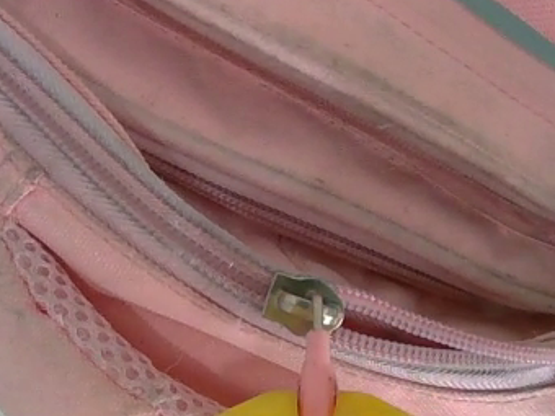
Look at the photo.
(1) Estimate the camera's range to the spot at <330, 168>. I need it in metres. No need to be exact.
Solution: Estimated at 0.15 metres.
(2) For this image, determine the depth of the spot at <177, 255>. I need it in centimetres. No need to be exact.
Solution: It's 11 centimetres away.
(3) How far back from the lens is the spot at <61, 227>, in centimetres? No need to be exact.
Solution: I'd estimate 11 centimetres.
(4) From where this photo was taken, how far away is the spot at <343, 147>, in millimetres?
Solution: 158 millimetres, roughly.
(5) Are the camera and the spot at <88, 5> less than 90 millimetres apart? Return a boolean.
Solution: False
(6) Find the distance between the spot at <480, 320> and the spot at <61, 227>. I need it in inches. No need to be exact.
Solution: roughly 4 inches
